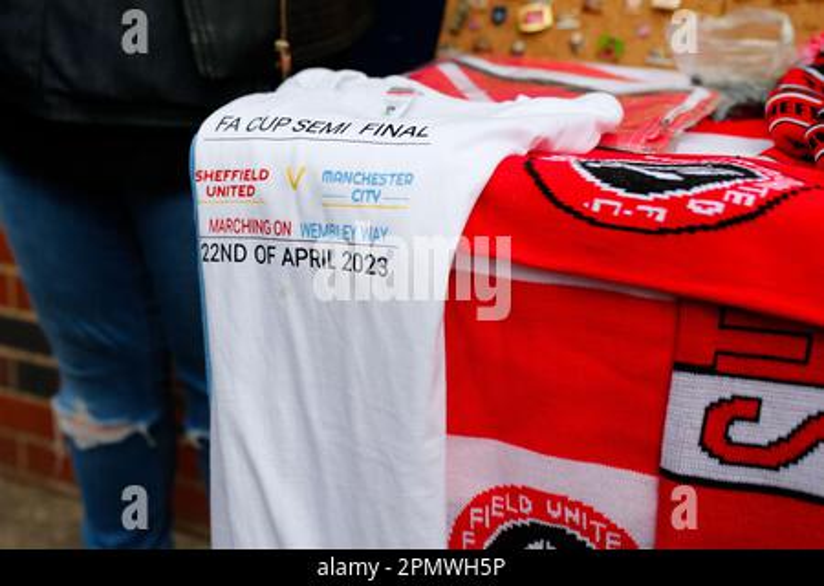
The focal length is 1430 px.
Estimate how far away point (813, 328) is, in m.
1.546
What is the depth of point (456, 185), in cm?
162.9
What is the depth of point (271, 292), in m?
1.727
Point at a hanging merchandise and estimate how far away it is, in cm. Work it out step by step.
Location: (317, 315)
Edge pixels: (284, 546), (401, 77)
Size in the image = sqrt((401 - 284)^2 + (546 - 77)^2) = 483 px
Real size: about 58.0 cm
Distance from the camera = focal length * real size / size in the image = 1430 * 58.0 / 483 = 171.7 cm
